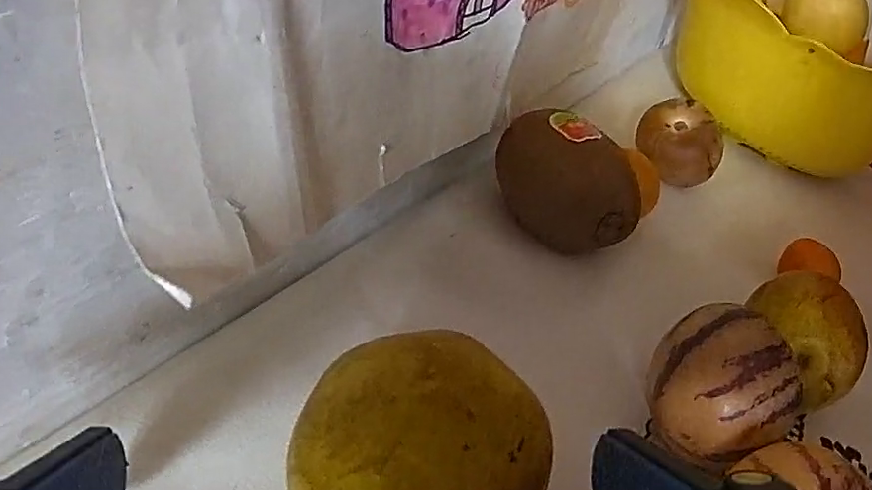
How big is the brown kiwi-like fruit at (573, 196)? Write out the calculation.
Physical size ≈ 5.8 cm
Endpoints: (541, 110), (593, 250)
Size in pixels = √((593 − 541)² + (250 − 110)²) = 149 px
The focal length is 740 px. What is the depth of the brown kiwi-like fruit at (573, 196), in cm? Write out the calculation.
Depth = focal length × physical size ÷ size in pixels = 740 × 5.8 ÷ 149 = 28.8 cm
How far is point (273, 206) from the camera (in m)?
0.161
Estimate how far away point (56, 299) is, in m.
0.151
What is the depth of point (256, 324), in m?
0.211
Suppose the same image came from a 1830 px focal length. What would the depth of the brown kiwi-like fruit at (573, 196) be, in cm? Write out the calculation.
Depth = focal length × physical size ÷ size in pixels = 1830 × 5.8 ÷ 149 = 71.2 cm
